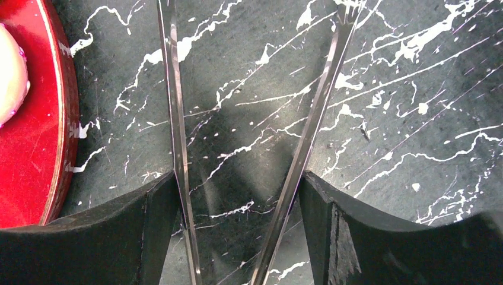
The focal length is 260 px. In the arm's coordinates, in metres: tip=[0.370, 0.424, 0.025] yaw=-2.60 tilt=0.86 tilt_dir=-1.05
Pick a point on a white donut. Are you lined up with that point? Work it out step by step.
White donut: at (15, 83)
Spot straight below the gripper: (238, 174)
Gap right in the image ≈ -0.107 m
Gap up in the image ≈ 0.048 m
Image right, in the arm's axes = (cos(yaw), sin(yaw)) = (cos(-2.60), sin(-2.60)) = (-0.857, -0.516)
Image up, in the arm's axes = (-sin(yaw), cos(yaw)) = (0.516, -0.857)
Move = gap right × image right + gap up × image up = -0.107 × (-0.857, -0.516) + 0.048 × (0.516, -0.857) = (0.116, 0.014) m
Target = tip + move = (0.370, 0.424) + (0.116, 0.014) = (0.486, 0.438) m
Distance to move = √(0.116² + 0.014²) = 0.117 m
Lined up (within 0.02 m)? 0.117 ≥ 0.02, so no
